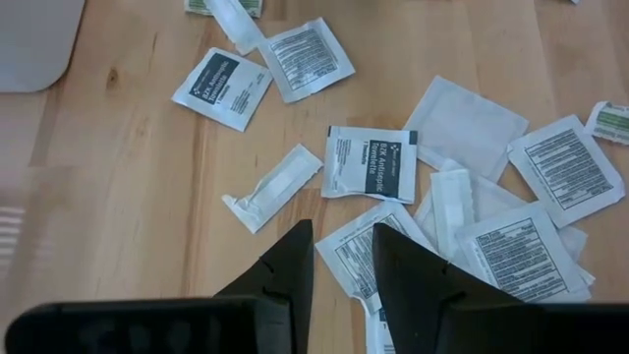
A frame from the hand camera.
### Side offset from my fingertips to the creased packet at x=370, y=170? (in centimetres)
right by 2.2 cm

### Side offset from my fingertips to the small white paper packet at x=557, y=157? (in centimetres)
right by 13.5 cm

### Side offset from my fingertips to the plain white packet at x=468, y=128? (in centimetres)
right by 8.5 cm

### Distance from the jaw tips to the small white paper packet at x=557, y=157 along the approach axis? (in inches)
3.5 in

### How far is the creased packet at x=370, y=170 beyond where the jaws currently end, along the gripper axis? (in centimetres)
8.9 cm

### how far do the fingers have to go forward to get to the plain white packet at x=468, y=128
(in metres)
0.104 m

